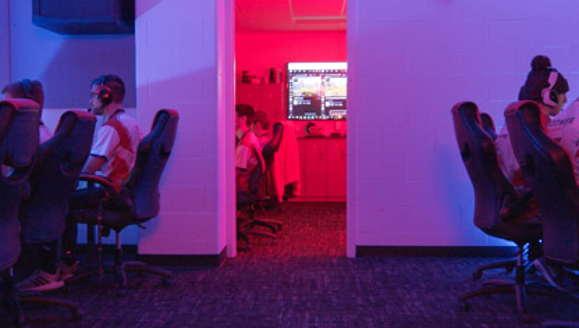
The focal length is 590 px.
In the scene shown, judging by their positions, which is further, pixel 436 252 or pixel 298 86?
pixel 298 86

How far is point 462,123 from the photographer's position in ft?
10.9

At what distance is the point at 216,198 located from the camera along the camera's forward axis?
15.6 feet

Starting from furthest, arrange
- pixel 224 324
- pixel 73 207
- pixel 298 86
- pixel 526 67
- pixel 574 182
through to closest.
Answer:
1. pixel 298 86
2. pixel 526 67
3. pixel 73 207
4. pixel 224 324
5. pixel 574 182

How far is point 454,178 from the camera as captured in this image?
15.7 feet

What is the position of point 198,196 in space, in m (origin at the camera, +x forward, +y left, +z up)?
(4.76, 0.69, -0.25)

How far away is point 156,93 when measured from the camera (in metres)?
4.80

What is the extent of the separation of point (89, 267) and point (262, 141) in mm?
3318

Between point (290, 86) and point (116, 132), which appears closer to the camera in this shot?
point (116, 132)

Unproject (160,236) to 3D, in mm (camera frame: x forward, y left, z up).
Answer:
(4798, 985, -571)

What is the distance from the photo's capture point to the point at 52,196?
10.5 ft

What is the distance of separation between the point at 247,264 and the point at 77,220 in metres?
1.42

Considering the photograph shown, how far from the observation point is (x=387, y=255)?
4.88m

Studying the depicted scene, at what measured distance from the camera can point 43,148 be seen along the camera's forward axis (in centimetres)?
306

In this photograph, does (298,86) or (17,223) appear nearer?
(17,223)

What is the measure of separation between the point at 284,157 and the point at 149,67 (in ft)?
10.1

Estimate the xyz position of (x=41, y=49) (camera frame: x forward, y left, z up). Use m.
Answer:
(5.24, 2.05, 0.96)

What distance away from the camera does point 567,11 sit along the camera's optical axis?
464 cm

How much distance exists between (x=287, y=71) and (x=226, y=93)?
4.49m

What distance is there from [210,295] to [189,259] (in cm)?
102

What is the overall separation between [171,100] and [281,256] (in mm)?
1548

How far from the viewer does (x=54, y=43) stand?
5.21m

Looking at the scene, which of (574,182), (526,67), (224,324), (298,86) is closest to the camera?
(574,182)
